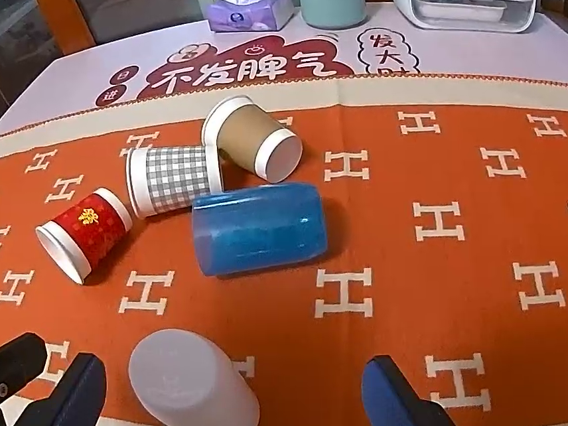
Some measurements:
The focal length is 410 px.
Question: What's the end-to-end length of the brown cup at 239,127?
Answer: 10.7 cm

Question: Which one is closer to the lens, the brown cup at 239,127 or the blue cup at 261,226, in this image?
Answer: the blue cup

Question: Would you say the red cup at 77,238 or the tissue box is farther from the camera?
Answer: the tissue box

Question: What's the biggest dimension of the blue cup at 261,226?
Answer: 10.7 cm

